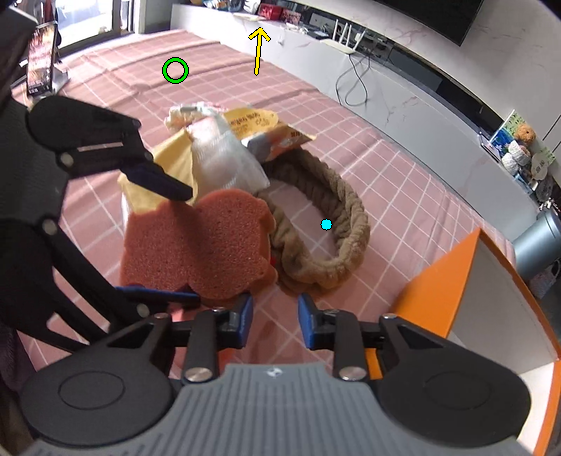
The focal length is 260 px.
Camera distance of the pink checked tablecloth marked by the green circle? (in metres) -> Roughly 0.423m.
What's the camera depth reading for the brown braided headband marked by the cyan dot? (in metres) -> Roughly 0.284m.
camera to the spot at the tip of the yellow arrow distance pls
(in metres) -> Roughly 1.288m.
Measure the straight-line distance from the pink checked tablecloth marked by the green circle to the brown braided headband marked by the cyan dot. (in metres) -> Roughly 0.435m.
